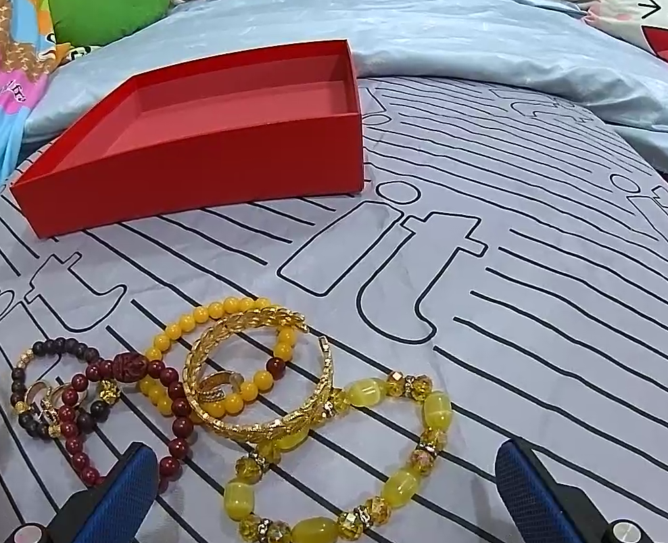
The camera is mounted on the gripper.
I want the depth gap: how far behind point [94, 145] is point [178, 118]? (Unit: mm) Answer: By about 55 mm.
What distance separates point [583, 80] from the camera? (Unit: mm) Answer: Maybe 387 mm.
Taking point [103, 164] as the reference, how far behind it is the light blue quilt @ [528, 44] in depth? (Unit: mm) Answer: The light blue quilt @ [528, 44] is farther by 247 mm.
